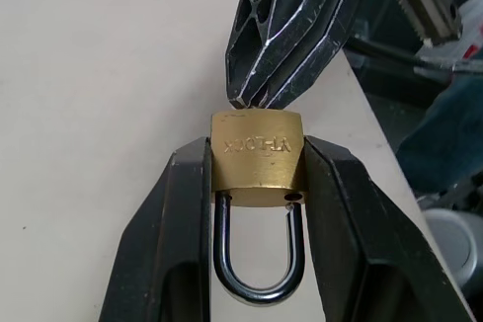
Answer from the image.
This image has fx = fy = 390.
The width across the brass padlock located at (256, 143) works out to 2.1 cm.
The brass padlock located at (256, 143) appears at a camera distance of 9.3 cm.
